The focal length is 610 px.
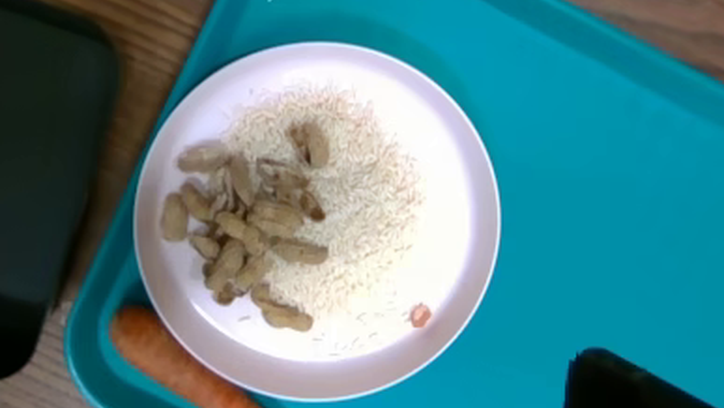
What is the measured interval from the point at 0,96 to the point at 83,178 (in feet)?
0.20

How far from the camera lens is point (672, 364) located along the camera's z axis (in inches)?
14.77

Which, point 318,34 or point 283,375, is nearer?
point 318,34

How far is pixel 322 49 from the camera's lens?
0.30m

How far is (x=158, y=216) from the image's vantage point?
12.09 inches

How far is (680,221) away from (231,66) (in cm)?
25.8

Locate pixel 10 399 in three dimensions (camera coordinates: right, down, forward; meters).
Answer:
(-0.198, 0.111, 0.326)

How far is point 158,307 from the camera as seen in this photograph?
0.31m

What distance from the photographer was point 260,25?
0.31 metres

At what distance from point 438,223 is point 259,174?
99 millimetres

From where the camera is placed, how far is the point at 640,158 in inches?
13.74

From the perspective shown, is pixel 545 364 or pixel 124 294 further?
pixel 545 364

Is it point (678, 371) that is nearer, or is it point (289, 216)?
point (289, 216)

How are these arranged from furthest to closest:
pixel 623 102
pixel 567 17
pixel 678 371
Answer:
pixel 678 371, pixel 623 102, pixel 567 17

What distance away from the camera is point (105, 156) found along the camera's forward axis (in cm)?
30.9

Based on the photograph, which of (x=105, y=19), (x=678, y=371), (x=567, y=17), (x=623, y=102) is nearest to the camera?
(x=105, y=19)

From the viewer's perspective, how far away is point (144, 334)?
306 mm

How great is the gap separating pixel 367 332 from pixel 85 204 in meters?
0.17

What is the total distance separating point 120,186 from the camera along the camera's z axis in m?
0.31

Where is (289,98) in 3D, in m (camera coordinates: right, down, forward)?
(-0.038, -0.054, 0.307)

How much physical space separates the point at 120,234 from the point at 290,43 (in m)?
0.14

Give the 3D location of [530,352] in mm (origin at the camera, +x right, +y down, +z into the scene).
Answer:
(92, 82, 362)

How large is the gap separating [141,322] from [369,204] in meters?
0.13
